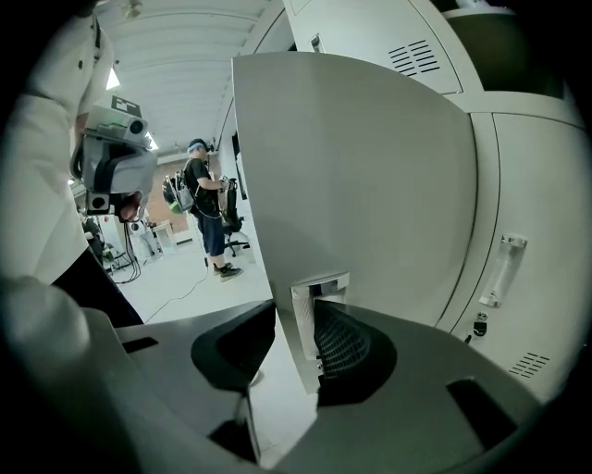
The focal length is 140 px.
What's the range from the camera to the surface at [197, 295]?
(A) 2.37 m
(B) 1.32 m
(B) 1.32 m
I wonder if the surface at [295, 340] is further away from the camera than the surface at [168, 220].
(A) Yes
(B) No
(B) No
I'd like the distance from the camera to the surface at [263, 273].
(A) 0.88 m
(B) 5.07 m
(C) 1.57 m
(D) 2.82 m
(C) 1.57 m
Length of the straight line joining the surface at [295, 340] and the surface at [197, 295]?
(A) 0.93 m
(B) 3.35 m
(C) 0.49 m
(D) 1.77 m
(D) 1.77 m
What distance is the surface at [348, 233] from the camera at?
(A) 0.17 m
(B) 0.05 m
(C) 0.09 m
(C) 0.09 m
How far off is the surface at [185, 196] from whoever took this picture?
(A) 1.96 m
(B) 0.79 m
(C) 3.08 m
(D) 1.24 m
(D) 1.24 m
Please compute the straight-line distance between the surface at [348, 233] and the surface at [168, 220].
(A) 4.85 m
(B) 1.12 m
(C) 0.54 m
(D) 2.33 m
(A) 4.85 m
